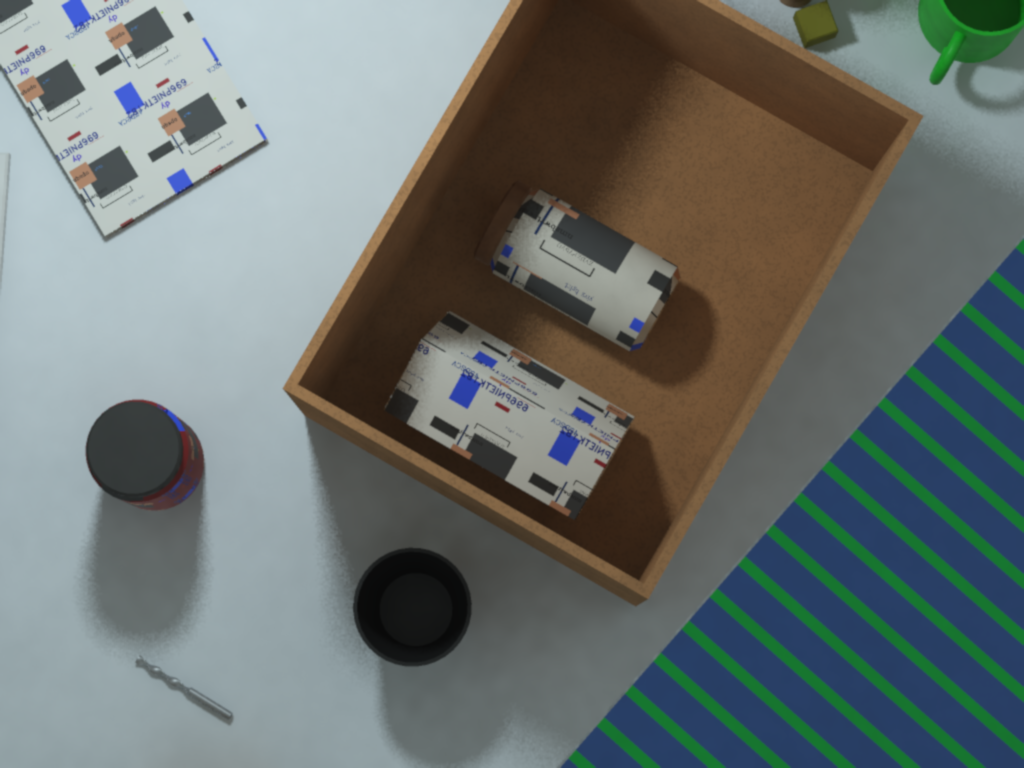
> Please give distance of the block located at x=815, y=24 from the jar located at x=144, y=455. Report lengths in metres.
0.63 metres.
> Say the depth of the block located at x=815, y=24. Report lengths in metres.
2.33 metres.
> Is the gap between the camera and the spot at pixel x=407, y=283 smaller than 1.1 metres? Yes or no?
No.
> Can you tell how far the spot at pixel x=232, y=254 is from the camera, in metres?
2.34 metres.
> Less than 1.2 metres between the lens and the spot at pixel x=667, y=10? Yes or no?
No.
